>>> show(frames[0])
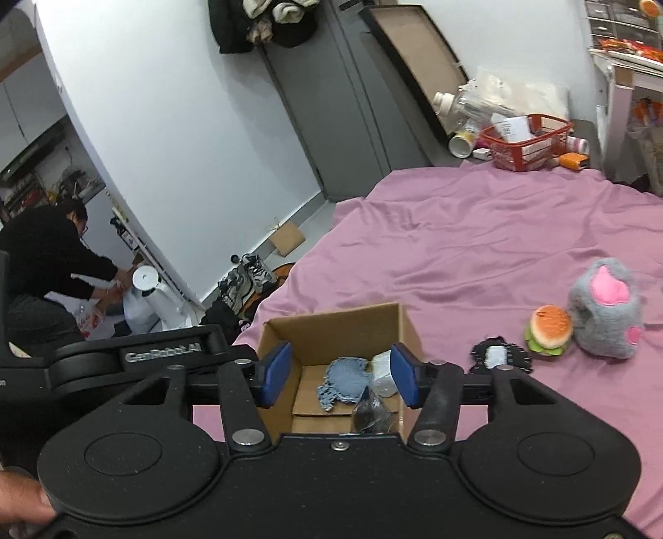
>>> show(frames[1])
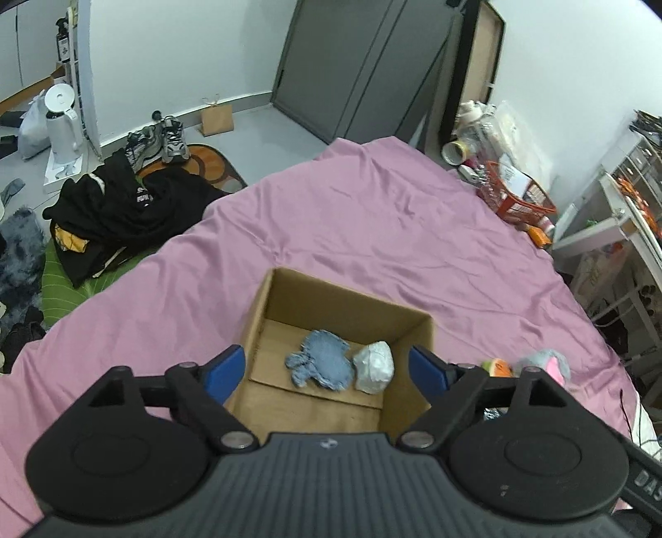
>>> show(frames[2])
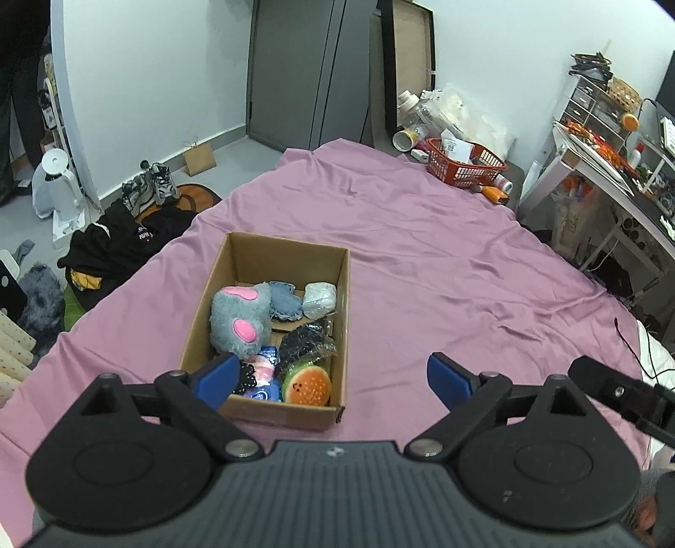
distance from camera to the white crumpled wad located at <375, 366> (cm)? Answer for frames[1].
28.3 centimeters
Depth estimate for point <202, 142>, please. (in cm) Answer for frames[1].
110.1 centimeters
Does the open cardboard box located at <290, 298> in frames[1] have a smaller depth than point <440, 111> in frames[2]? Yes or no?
yes
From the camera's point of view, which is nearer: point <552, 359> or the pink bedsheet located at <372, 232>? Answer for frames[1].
point <552, 359>
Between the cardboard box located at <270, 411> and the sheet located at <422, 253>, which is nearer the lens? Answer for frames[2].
the cardboard box
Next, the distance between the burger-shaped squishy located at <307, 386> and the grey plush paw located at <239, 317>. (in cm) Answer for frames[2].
9.7 centimeters
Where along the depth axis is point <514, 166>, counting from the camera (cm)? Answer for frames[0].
51.6 centimeters
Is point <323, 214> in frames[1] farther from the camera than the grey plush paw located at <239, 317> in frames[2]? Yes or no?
yes
